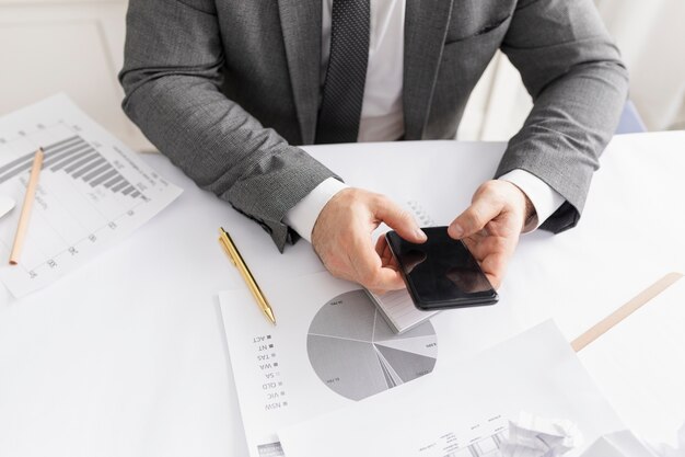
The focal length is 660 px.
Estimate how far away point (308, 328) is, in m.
0.73
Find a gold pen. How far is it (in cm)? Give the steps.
Position in the image: (245, 273)
Endpoints: (219, 227), (275, 324)
Apparent size = √((275 - 219)² + (324 - 227)²) = 112 px
Real size ≈ 13.2 cm
Depth = focal length · real size / apparent size = 660 · 13.2 / 112 = 77.8 cm
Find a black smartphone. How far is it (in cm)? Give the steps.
Position in the image: (440, 272)
Endpoints: (385, 238), (495, 303)
Apparent size = √((495 - 385)² + (303 - 238)²) = 128 px
Real size ≈ 13.9 cm
Depth = focal length · real size / apparent size = 660 · 13.9 / 128 = 71.7 cm
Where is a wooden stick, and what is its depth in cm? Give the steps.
Position in the image: (26, 207)
Endpoints: (13, 264), (41, 148)
Apparent size = √((41 - 13)² + (264 - 148)²) = 119 px
Real size ≈ 14.4 cm
Depth = focal length · real size / apparent size = 660 · 14.4 / 119 = 79.9 cm
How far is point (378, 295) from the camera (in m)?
0.75
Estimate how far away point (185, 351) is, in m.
0.71
